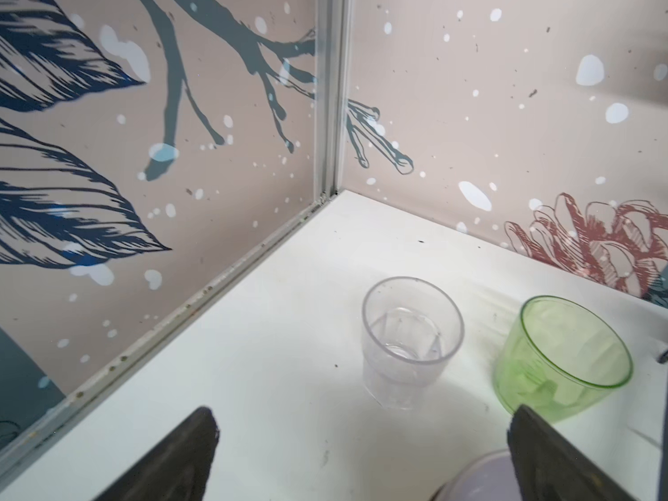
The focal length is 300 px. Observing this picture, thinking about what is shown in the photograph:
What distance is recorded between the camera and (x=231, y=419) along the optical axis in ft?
0.872

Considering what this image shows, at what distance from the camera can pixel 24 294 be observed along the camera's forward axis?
10.48 inches

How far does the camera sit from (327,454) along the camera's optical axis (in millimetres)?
247

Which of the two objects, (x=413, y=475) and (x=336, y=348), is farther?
(x=336, y=348)

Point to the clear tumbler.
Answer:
[411, 343]

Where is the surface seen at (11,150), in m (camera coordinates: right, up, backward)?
(-0.224, 0.065, -0.230)

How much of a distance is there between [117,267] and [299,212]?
31.5 cm

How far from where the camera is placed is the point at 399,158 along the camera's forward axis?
1.720 ft

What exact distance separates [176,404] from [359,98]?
471 mm

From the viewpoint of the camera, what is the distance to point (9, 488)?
9.11 inches

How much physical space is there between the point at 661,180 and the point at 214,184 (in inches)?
22.79

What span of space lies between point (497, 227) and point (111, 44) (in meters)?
0.527

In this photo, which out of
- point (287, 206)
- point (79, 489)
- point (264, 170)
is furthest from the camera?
point (287, 206)

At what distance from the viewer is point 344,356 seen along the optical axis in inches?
12.32

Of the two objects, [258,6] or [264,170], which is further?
[264,170]

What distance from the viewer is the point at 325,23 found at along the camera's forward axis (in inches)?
17.35

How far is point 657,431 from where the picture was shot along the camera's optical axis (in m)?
0.261

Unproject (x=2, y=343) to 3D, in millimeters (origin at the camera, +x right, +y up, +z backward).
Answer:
(-263, -69, -266)
